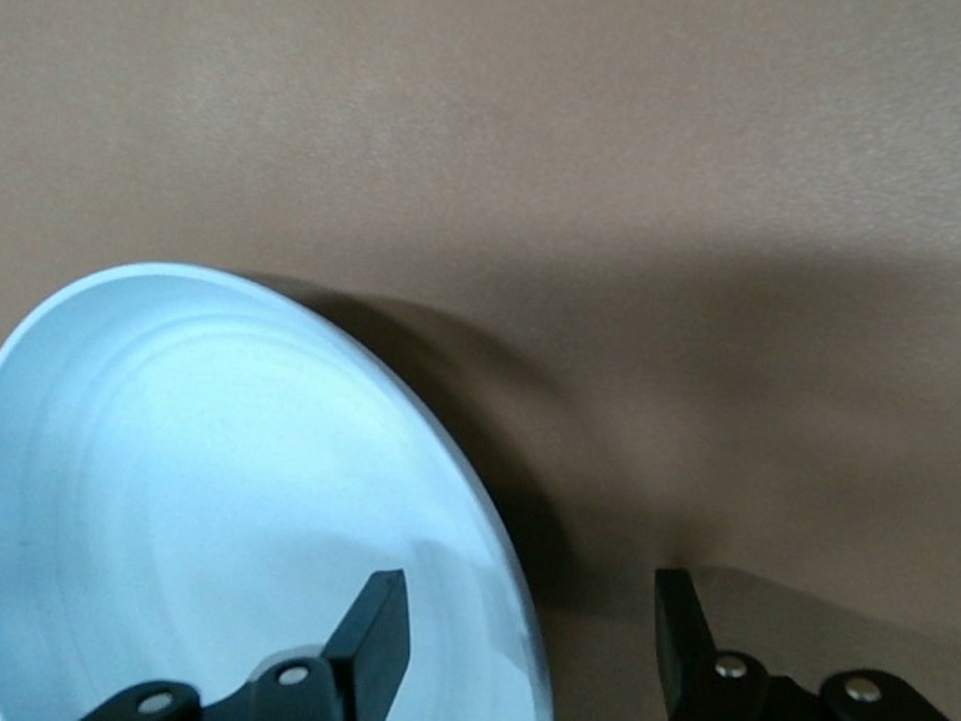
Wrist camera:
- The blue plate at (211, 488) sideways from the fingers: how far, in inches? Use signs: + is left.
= 3.8
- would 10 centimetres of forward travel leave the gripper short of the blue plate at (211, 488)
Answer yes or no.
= No.
